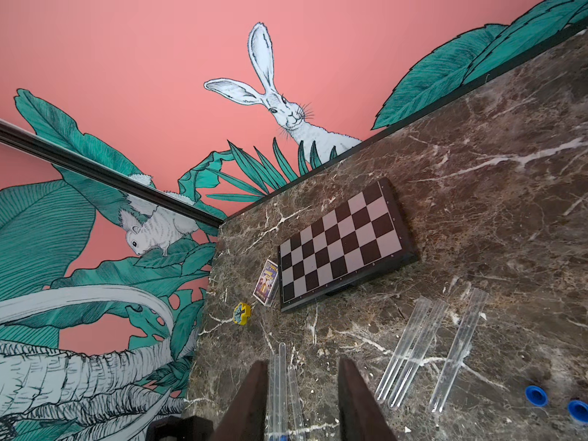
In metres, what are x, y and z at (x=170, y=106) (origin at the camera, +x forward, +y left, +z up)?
(0.538, 0.262, 0.227)

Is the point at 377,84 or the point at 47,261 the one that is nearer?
the point at 377,84

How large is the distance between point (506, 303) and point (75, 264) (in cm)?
88.6

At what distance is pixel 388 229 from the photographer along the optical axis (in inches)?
15.23

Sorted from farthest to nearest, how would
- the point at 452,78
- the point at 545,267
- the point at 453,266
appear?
the point at 452,78, the point at 453,266, the point at 545,267

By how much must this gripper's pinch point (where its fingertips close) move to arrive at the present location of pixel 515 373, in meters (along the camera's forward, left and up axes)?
(0.160, -0.234, -0.099)

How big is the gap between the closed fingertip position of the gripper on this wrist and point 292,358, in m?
0.424

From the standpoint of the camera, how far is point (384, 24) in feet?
1.229

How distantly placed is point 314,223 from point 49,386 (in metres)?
0.680

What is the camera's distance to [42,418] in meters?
0.534

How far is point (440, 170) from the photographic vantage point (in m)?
0.388

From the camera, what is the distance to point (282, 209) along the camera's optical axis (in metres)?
0.665

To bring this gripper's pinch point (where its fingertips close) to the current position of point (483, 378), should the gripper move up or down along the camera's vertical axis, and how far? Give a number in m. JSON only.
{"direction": "down", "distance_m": 0.114}

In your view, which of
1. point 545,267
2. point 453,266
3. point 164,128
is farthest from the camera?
point 164,128

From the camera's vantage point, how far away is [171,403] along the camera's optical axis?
2.319 feet

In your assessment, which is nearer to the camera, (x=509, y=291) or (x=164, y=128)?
(x=509, y=291)

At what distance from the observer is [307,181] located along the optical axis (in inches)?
24.59

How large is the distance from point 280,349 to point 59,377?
20.64 inches

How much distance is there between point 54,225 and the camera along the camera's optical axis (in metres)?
0.638

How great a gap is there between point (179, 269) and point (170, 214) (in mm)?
179

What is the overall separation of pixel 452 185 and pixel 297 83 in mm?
316

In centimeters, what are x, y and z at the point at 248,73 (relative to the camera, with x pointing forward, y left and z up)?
(46.4, 8.3, 25.2)

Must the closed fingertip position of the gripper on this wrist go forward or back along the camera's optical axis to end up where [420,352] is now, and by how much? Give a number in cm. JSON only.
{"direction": "forward", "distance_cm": 22.7}

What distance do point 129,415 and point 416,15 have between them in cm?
100.0

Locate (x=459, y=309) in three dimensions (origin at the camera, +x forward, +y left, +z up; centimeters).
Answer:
(30.9, -21.3, -10.7)

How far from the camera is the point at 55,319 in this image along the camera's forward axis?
59.1cm
